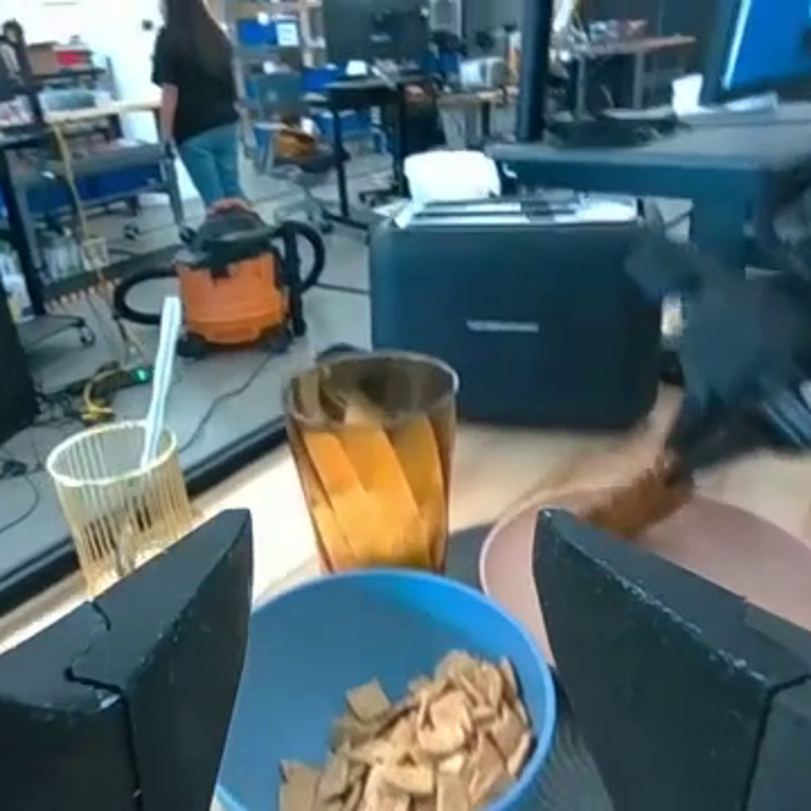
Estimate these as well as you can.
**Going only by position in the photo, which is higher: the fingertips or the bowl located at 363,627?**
The fingertips.

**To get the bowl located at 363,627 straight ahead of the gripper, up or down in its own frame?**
down

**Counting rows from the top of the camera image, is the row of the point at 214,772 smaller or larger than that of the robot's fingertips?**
Larger.

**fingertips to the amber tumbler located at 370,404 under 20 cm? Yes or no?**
No.

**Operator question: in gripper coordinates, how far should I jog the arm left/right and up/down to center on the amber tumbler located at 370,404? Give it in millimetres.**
right by 12, down by 81

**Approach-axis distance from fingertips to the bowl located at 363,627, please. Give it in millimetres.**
217

